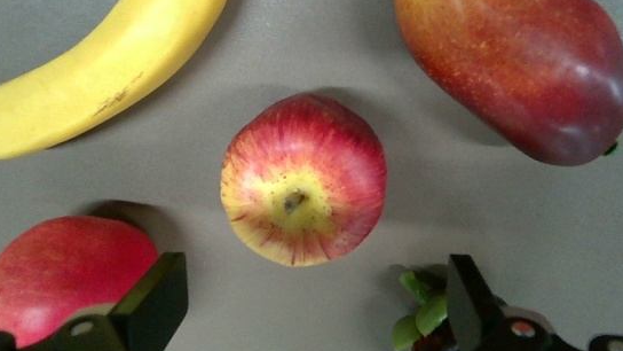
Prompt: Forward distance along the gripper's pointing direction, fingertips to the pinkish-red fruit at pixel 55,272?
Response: Around 2.6 cm

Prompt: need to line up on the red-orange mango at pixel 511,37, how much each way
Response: 7.1 cm to the right; 8.9 cm up

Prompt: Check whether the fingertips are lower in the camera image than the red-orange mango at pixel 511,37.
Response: Yes

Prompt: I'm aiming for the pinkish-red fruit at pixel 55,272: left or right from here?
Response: Left

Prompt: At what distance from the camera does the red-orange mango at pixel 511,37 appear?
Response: Around 16.1 cm

